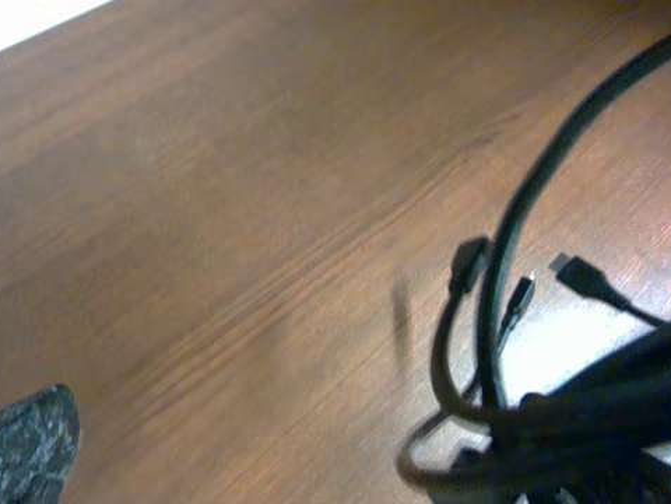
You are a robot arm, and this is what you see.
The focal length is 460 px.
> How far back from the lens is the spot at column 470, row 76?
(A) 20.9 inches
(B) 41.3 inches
(A) 20.9 inches
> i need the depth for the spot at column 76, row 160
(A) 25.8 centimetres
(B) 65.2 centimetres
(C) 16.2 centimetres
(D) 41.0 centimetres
(D) 41.0 centimetres
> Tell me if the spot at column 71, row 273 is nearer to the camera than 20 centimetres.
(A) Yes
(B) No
(B) No
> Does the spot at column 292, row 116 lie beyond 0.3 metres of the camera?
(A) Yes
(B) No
(A) Yes
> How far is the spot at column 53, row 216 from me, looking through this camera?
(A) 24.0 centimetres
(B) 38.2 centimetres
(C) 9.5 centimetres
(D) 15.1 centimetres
(B) 38.2 centimetres
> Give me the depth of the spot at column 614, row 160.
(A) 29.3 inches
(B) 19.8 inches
(B) 19.8 inches
